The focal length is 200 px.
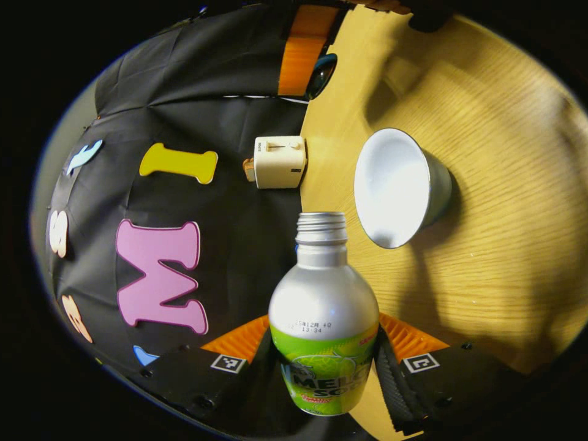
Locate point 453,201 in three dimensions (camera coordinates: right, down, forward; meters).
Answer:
(0.113, -0.016, 0.106)

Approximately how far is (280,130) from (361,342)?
2.604 ft

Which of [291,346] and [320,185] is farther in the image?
[320,185]

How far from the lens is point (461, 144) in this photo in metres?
0.089

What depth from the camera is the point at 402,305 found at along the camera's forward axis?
0.541ft

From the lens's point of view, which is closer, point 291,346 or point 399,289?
point 291,346

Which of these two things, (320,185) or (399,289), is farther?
(320,185)

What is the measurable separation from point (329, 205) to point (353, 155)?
0.154 m

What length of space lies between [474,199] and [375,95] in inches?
7.82

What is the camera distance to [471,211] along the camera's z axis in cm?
8.9

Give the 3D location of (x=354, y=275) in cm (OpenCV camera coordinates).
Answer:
(3.0, 3.2, 9.2)

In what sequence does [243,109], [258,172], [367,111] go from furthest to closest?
[243,109] > [258,172] > [367,111]

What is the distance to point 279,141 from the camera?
56.0 cm

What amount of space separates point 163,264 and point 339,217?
541 mm

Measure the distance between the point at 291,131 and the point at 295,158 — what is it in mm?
266

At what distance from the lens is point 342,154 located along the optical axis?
314mm

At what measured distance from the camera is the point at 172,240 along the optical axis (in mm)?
482

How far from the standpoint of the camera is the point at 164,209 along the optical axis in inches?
20.28

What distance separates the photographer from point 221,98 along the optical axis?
0.633 m

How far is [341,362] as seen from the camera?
70 millimetres

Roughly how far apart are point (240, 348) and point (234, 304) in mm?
459

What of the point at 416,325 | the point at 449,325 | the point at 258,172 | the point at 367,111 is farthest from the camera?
the point at 258,172

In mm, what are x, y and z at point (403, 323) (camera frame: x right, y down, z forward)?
(67, 76, 95)
